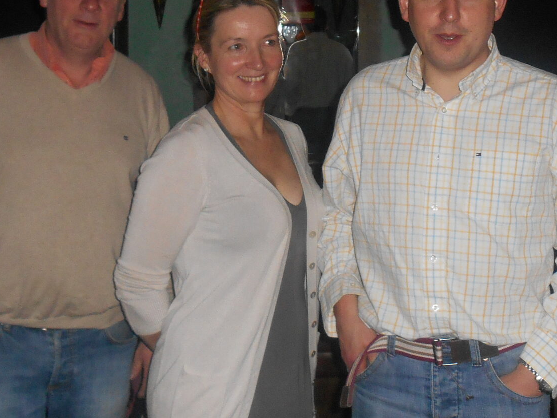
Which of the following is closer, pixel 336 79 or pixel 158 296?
pixel 158 296

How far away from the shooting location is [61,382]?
1.87 m

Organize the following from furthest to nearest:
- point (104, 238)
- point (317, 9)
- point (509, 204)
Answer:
1. point (317, 9)
2. point (104, 238)
3. point (509, 204)

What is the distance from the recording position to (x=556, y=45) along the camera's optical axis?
3.40m

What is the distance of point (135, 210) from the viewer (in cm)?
162

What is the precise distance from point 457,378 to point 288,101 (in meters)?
2.04

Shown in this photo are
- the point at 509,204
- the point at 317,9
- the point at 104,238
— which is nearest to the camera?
the point at 509,204

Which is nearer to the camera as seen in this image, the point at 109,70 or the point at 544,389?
the point at 544,389

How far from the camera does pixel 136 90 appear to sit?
78.9 inches

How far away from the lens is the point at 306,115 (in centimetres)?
340

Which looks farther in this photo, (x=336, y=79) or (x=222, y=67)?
(x=336, y=79)

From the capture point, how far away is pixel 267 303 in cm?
162

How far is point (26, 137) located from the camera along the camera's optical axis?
1.82 meters

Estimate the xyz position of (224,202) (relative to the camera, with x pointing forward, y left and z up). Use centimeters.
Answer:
(160, 11, 1)

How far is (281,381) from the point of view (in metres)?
1.70

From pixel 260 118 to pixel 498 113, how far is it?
20.4 inches

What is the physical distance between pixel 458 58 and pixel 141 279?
0.76m

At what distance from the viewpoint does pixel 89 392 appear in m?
1.88

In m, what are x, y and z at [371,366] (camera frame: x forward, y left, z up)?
(1.61, -0.18, -0.30)

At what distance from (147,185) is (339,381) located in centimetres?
134

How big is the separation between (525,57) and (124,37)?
170 cm

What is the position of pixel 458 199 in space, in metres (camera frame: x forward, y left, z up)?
(1.51, -0.33, 0.02)

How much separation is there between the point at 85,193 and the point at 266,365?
571mm
